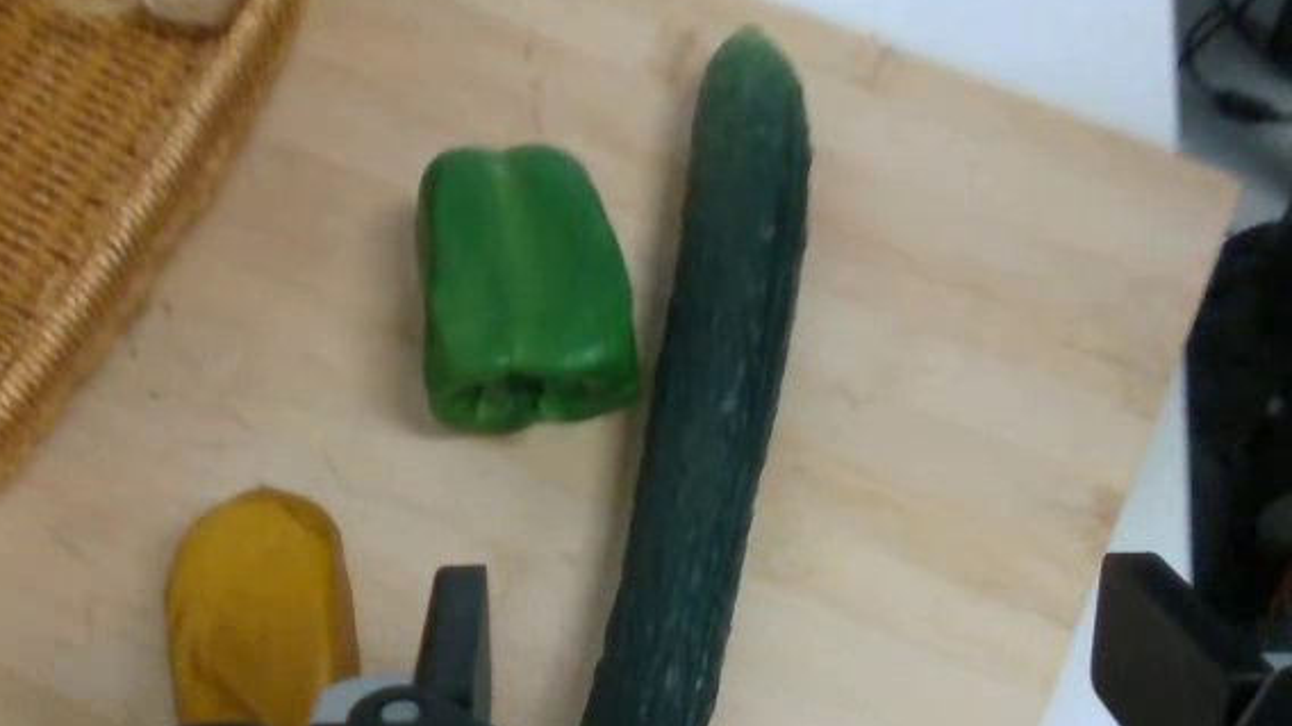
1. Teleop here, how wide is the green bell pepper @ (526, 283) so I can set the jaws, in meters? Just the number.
0.058
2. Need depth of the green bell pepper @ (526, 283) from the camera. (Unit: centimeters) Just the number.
38.6
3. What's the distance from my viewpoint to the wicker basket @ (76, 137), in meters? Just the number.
0.465
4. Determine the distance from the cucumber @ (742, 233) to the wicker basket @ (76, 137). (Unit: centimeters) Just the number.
22.7
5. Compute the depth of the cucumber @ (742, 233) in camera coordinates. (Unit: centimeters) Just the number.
41.7
